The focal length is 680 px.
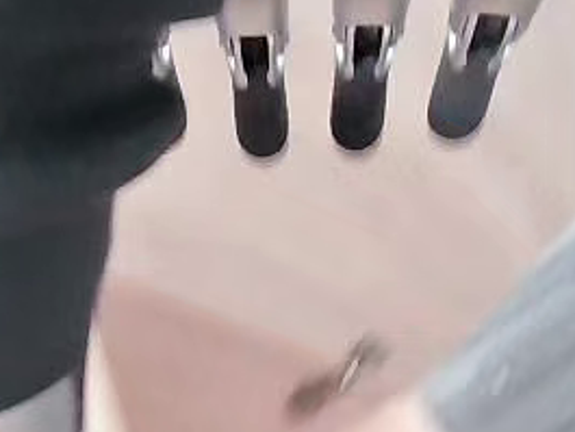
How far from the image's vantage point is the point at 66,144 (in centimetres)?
6.0

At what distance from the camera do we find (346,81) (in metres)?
0.17

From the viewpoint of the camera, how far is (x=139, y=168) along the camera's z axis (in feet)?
0.22

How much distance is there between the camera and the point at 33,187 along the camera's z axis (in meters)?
0.06

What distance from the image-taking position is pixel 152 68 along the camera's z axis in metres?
0.07

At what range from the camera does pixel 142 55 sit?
0.209 feet

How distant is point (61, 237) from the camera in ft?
0.21

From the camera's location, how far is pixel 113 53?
60mm
